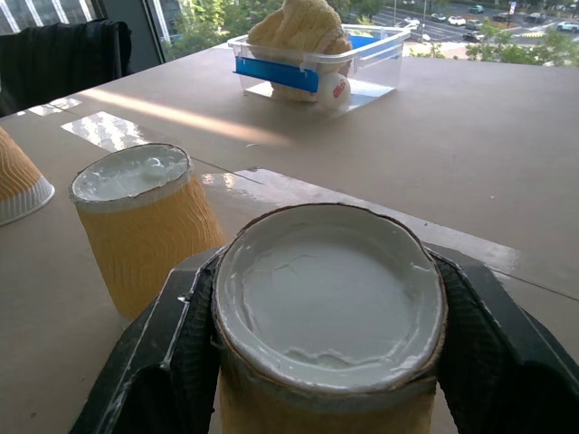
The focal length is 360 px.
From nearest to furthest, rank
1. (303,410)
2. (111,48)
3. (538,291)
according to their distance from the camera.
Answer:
(303,410) < (538,291) < (111,48)

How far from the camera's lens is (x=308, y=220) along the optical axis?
0.290 feet

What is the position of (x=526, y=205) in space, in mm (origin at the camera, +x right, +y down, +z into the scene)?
(156, -8, 227)

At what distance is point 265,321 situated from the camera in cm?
7.1

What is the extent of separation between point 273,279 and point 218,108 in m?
0.417

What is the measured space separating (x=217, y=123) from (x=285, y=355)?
1.271 feet

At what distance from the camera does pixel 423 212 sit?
23.5 centimetres

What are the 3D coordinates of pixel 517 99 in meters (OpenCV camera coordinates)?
(0.242, -0.124, 0.368)

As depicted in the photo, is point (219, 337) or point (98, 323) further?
point (98, 323)

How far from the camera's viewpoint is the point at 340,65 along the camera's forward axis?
36.0cm

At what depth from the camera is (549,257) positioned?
190 millimetres

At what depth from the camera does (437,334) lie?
0.216 feet

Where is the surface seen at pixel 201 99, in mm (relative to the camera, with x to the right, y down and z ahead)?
(-117, -167, 501)

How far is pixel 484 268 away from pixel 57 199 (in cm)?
34.7

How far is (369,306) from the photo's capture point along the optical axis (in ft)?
0.240

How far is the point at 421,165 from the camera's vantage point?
0.933 ft

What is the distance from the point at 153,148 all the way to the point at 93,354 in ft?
0.351

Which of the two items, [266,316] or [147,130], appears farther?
[147,130]

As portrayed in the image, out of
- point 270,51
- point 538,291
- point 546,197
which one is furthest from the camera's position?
point 270,51

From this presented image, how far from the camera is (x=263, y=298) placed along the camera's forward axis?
2.94 inches

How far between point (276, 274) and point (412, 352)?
3.1 centimetres

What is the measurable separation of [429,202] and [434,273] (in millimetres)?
184
